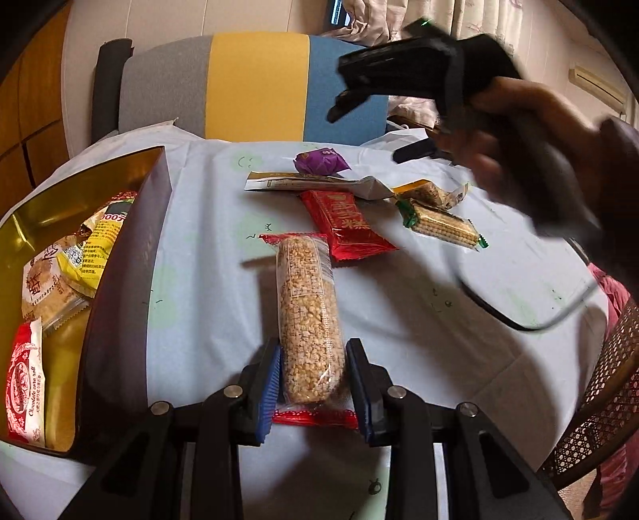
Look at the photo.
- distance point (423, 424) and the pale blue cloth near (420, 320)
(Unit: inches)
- About 4.2 inches, straight-line.
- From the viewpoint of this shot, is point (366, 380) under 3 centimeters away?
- No
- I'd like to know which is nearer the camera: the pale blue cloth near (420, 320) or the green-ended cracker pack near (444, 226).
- The pale blue cloth is in front.
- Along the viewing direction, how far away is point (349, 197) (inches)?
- Roughly 9.5 inches from the viewpoint.
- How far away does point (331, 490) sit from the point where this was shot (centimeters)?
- Point (331, 490) sits about 7.2 centimeters away.
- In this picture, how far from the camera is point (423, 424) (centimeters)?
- Looks like 5.6 centimeters.
